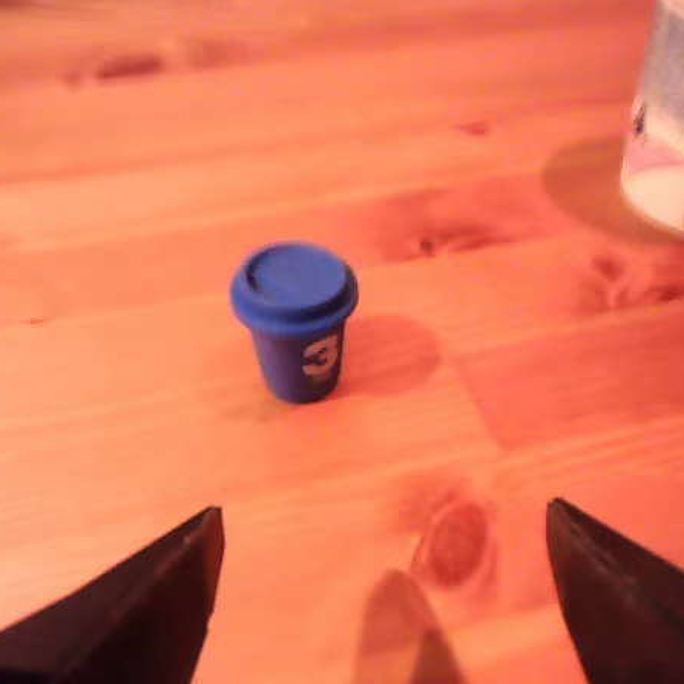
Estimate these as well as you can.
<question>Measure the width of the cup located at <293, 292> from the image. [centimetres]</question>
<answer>I'd put it at 3.0cm.</answer>
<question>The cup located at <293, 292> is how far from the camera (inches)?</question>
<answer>The camera is 7.0in from the cup located at <293, 292>.</answer>
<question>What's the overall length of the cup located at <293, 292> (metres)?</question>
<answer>My estimate is 0.045m.</answer>
